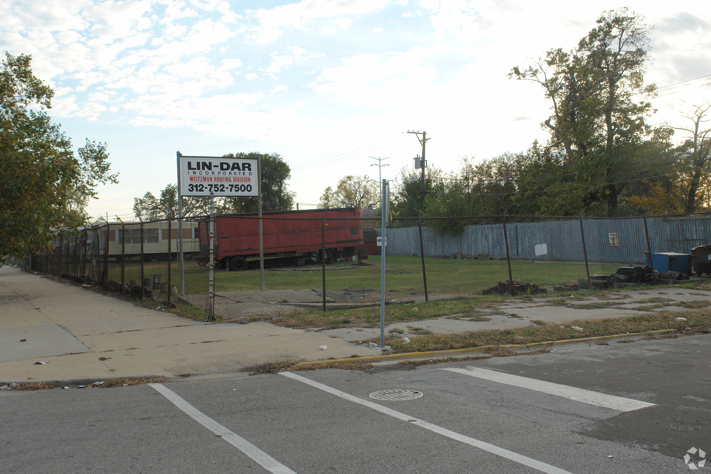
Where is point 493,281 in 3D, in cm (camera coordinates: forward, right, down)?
(1834, 504, 161)

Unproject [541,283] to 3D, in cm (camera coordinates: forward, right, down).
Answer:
(1731, 639, 159)

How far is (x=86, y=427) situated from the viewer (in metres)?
4.63

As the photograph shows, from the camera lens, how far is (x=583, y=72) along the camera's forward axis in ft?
124

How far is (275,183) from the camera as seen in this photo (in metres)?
66.4

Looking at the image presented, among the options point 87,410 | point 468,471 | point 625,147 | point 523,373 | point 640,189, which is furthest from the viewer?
point 640,189

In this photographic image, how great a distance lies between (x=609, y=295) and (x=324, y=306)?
792cm

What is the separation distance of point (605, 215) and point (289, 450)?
41440mm

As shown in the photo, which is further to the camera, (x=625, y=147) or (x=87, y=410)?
(x=625, y=147)

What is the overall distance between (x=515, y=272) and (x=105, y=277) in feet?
53.6

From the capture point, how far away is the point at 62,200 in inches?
681

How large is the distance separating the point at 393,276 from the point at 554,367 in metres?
14.5

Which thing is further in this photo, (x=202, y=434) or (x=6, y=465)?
(x=202, y=434)

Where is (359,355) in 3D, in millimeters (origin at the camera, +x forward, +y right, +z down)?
(7492, 60, 1760)

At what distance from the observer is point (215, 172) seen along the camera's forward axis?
14266mm

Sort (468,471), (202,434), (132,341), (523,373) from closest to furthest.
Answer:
(468,471) < (202,434) < (523,373) < (132,341)

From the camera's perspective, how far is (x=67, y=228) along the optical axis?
2244 centimetres

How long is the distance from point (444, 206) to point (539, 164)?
915 cm

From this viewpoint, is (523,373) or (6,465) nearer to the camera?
(6,465)

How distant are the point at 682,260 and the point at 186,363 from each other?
1695 centimetres

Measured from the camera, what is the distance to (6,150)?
48.7 feet

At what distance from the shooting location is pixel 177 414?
16.5ft

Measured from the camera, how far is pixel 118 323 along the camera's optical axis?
1052 cm
